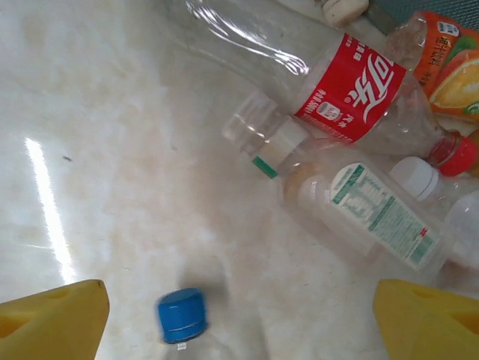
(1) depth of the blue cap
Answer in a sentence.
Solution: The blue cap has a depth from the camera of 0.171 m.
(2) Calculate the gripper-frame translation, excluding approach, that aligns the gripper with the blue cap. Answer in a sentence.
Solution: The in-plane displacement between the gripper axis and the blue cap amounts to 0.034 m left and 0.071 m down.
